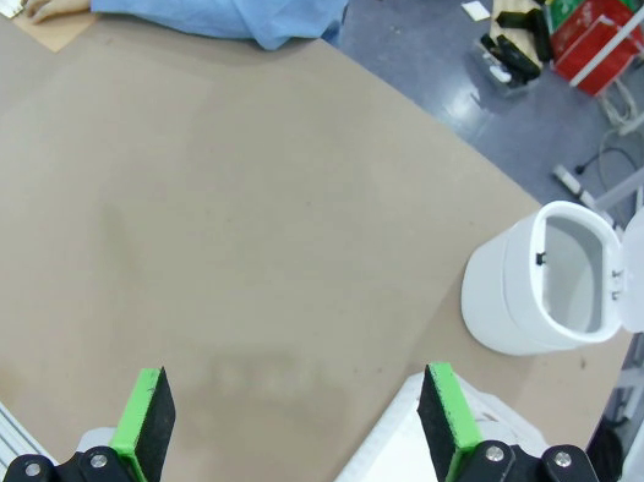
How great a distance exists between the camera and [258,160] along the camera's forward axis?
49.6 cm

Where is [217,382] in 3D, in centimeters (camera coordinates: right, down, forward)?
(-10.3, 14.0, 41.8)

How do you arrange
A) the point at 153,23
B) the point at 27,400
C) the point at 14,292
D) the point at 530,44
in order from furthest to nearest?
the point at 530,44
the point at 153,23
the point at 14,292
the point at 27,400

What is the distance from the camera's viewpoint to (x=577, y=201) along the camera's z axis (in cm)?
170.0

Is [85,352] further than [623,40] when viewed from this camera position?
No

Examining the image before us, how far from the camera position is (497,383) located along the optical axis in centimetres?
46.6

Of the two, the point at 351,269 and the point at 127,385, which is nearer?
the point at 127,385

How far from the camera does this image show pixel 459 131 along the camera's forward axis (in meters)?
1.679

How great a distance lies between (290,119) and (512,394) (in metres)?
0.419

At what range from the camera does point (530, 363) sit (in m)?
0.480

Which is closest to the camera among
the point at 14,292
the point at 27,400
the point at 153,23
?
the point at 27,400

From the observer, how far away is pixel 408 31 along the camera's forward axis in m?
1.806

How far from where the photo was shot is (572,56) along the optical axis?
1.795 m

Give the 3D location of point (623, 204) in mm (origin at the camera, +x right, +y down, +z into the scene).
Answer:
(1436, -178, 1769)

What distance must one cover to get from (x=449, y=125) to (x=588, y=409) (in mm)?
1388

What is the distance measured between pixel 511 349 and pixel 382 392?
150 mm

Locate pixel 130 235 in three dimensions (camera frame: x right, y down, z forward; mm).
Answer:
(-205, -7, 445)

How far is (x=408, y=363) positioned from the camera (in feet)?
1.496

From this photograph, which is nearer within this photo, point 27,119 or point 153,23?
point 27,119

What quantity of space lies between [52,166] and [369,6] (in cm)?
175.7

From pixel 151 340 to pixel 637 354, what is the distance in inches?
74.44

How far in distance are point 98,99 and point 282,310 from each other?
0.345 m

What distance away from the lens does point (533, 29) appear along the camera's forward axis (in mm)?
1901
